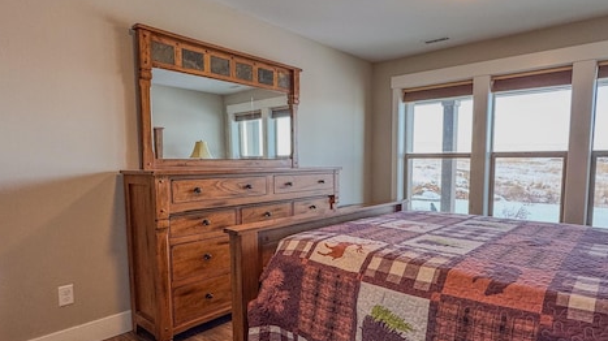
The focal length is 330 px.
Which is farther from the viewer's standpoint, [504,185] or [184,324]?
[504,185]

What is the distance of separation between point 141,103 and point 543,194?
11.6 ft

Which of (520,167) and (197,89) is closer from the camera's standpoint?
(197,89)

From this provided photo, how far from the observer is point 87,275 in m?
2.16

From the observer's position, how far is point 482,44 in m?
3.21

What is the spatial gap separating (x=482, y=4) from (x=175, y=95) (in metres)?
2.41

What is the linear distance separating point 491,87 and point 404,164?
1.30 m

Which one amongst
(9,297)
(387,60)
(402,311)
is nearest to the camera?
(402,311)

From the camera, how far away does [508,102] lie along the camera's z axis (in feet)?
10.5

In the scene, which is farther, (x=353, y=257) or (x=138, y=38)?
(x=138, y=38)

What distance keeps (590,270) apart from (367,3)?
7.58ft

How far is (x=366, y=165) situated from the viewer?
4191 millimetres

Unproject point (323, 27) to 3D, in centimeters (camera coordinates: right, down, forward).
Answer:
(20, -132, 311)

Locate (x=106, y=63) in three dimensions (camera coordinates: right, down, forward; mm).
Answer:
(-1191, -656, 2217)

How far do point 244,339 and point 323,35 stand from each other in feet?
9.14

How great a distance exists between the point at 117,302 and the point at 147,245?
1.66 feet

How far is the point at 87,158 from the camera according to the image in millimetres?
2155

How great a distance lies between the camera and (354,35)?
3263 millimetres

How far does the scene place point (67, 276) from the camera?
2.10 meters

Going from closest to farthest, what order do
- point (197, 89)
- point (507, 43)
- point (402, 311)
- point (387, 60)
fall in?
point (402, 311) → point (197, 89) → point (507, 43) → point (387, 60)

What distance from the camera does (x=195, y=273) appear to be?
2.15m

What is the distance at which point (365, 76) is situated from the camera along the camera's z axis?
4.09 meters

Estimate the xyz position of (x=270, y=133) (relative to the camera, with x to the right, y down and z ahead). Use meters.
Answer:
(-0.28, -0.33, 3.04)
